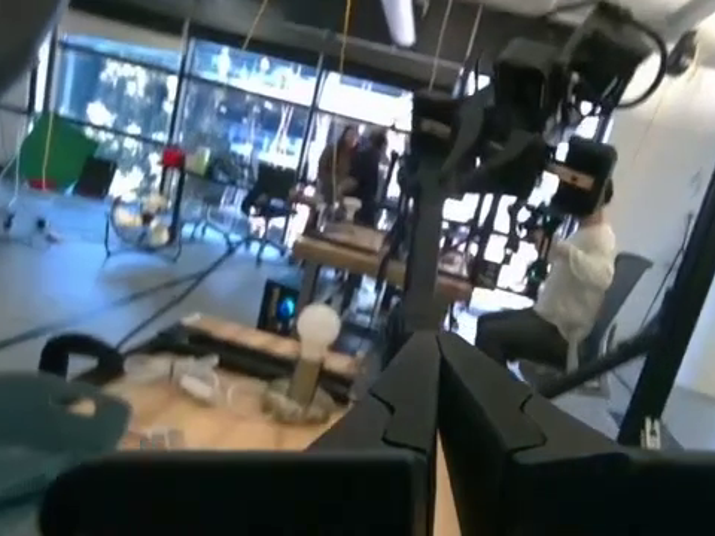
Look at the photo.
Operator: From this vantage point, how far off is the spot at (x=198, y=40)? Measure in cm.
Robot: The spot at (x=198, y=40) sits about 467.8 cm away.
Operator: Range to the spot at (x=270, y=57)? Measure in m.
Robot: Somewhere near 4.588 m.
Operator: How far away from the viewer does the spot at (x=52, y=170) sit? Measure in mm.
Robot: It's 4811 mm away.
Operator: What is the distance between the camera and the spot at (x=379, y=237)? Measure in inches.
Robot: I'd say 92.3 in.
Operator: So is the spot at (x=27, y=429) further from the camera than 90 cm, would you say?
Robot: No.
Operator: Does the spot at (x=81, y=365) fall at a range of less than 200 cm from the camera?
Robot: Yes.
